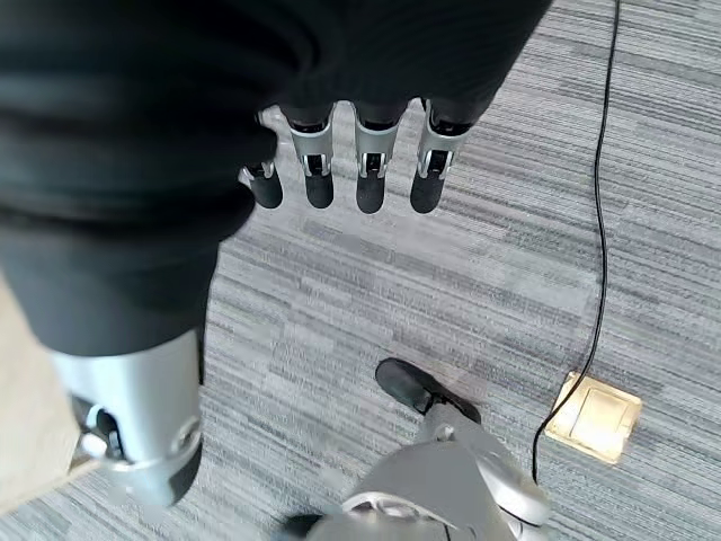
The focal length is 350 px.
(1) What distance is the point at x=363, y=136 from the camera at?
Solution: 15.2 centimeters.
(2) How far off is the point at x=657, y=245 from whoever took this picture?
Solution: 54.5 centimeters.
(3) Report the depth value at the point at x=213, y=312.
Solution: 69.1 centimeters.
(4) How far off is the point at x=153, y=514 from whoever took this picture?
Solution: 70.1 centimeters.
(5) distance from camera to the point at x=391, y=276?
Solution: 62.0 centimeters.
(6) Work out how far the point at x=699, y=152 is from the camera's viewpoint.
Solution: 54.2 centimeters.
